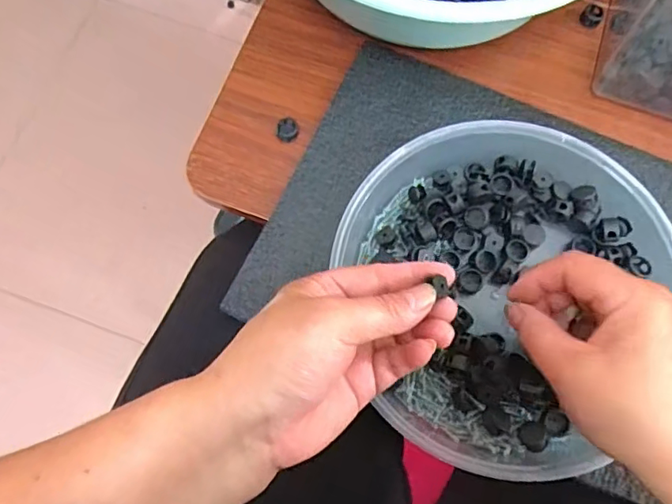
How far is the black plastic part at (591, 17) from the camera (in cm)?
49.2
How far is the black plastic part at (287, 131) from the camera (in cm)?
43.2
